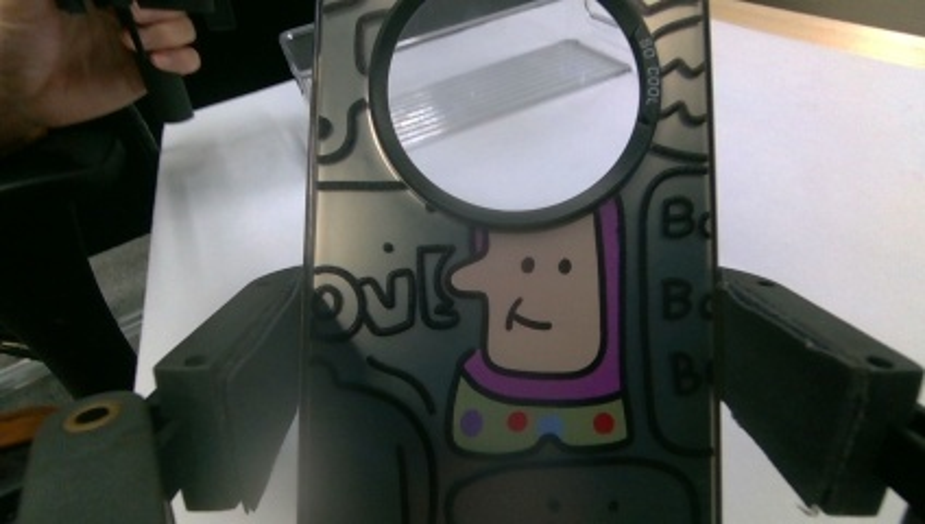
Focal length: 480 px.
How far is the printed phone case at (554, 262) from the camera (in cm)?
7.8
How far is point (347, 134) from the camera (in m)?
0.079
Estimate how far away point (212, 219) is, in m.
0.325
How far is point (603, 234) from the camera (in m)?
0.074
